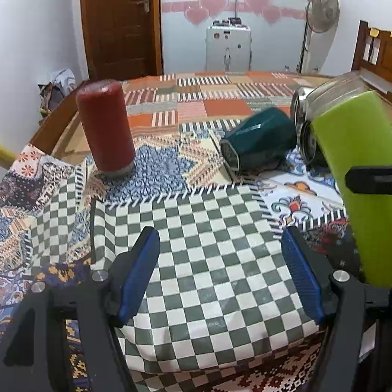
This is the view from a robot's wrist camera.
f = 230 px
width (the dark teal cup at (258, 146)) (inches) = 4
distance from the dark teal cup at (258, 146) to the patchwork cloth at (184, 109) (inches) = 26
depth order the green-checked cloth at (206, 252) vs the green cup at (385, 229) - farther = green-checked cloth
